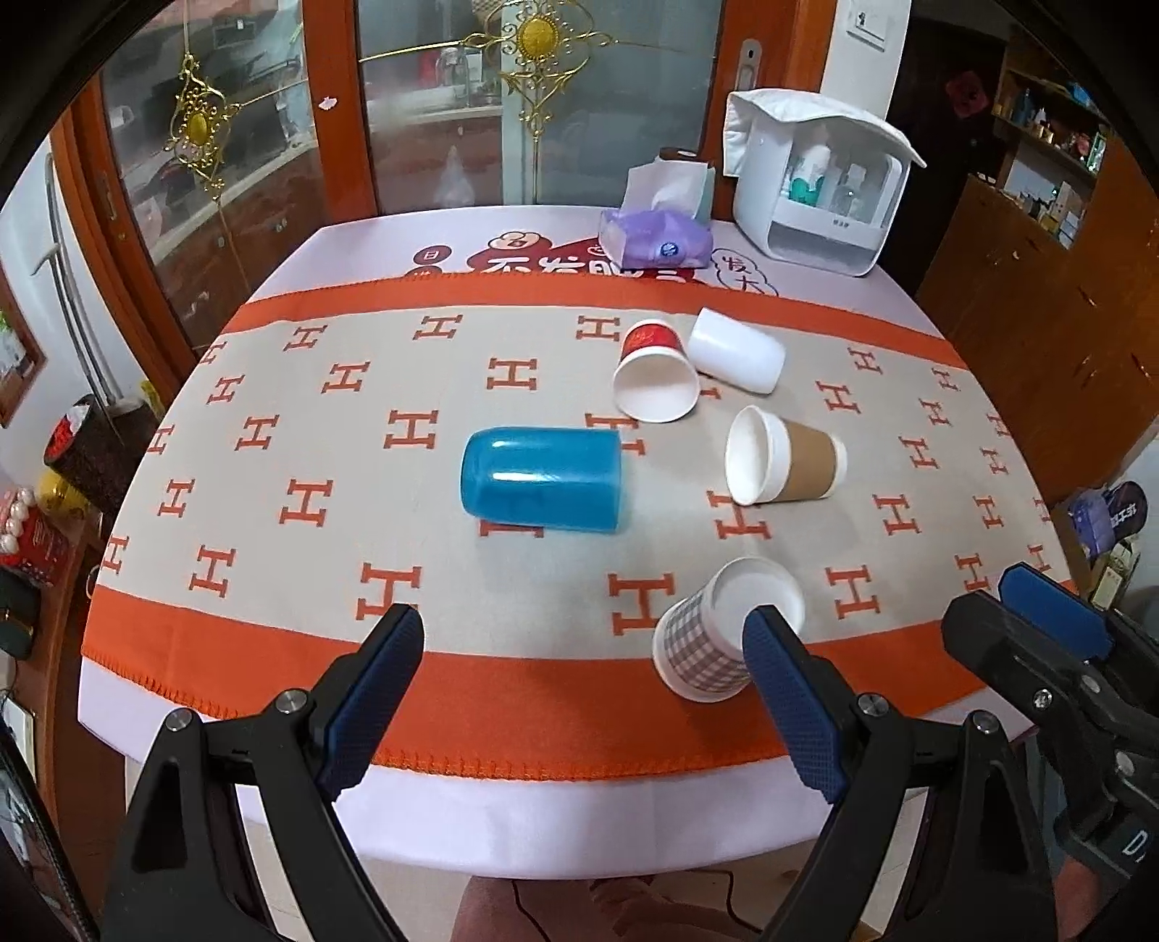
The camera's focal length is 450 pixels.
Does the blue cup located at column 557, row 479 measure more than 2 in in width? (Y/N)
Y.
In the camera's frame, what displacement brings the red paper cup located at column 653, row 380 to where the blue cup located at column 557, row 479 is? Give left/right, up/down and forward/back. Answer in inches. Positive means right and up and forward.
[-3.0, -3.3, -3.1]
The location of the red paper cup located at column 653, row 380: how do I move the white cup located at column 726, row 348 there, using the camera's left/right, up/down and forward/back? Answer in inches. Count right and up and forward as positive.
[-2.9, -1.6, -0.9]
